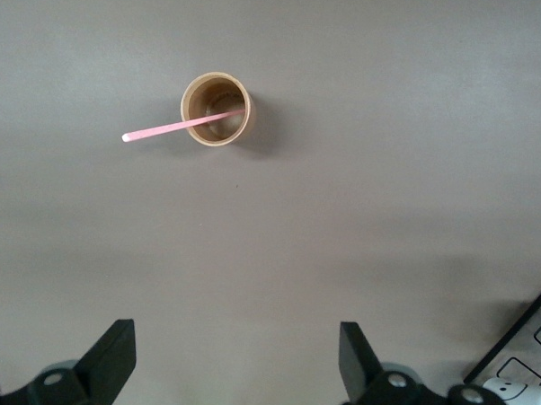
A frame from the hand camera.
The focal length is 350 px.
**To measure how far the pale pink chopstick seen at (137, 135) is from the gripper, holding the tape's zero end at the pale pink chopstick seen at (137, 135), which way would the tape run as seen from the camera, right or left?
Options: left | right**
right

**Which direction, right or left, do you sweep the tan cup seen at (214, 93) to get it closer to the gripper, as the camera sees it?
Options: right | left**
right

